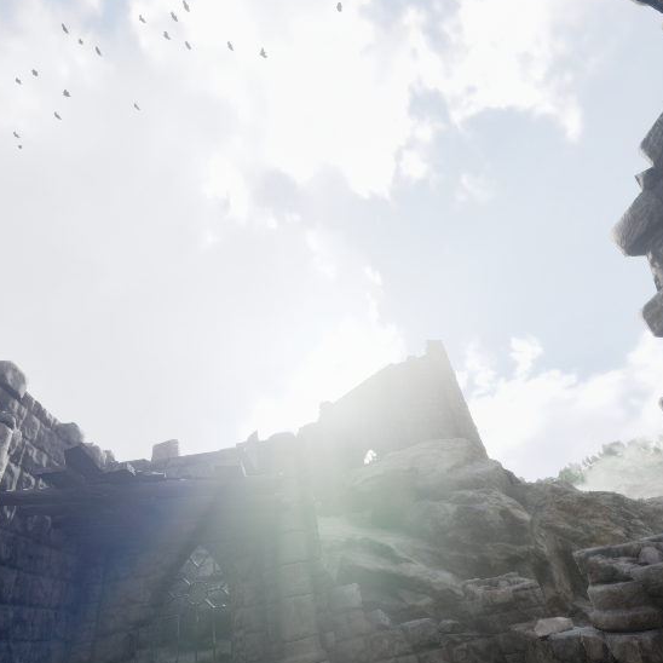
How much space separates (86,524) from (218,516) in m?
2.28

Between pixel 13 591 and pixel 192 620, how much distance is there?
5325mm

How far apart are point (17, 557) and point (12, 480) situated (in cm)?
124

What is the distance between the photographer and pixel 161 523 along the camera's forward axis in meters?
7.45

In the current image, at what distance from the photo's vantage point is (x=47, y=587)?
678 cm

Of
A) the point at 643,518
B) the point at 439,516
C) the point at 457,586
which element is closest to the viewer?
the point at 457,586

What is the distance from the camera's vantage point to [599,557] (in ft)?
17.0

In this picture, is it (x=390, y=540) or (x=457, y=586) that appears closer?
(x=457, y=586)

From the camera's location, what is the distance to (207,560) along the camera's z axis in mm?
11768

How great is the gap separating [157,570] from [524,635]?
7.77 metres

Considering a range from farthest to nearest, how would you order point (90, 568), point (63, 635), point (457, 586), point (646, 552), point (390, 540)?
point (390, 540)
point (457, 586)
point (90, 568)
point (63, 635)
point (646, 552)

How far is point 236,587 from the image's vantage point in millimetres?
8267

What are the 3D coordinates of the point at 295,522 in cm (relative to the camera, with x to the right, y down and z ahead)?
(-81, 439, 866)

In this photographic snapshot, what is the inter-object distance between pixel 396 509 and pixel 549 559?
5.58m

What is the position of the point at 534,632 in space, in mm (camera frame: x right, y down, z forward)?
(3905, 5797, 7131)

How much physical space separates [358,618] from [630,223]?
28.6 ft

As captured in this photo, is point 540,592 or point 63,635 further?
point 540,592

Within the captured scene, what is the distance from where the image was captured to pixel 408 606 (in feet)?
34.2

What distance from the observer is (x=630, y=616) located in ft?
13.9

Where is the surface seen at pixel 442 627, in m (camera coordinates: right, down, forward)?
(2.46, 6.58, 8.24)

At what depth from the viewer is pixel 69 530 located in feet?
23.8

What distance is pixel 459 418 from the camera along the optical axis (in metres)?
26.6

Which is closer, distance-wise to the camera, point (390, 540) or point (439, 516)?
point (390, 540)
